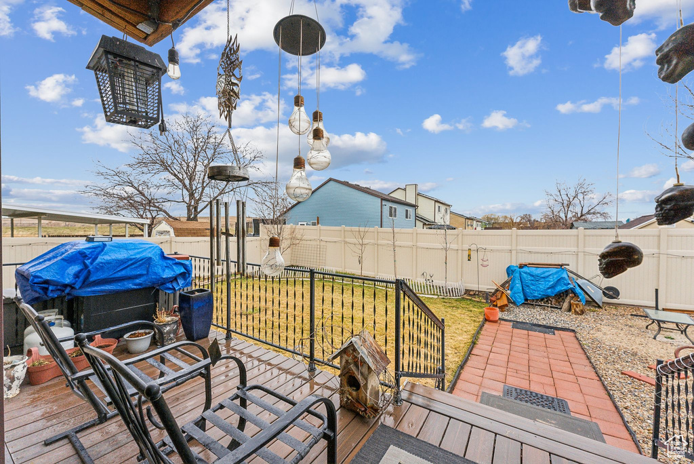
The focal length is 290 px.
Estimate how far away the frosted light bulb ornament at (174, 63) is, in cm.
184.6
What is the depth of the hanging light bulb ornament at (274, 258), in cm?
196.6
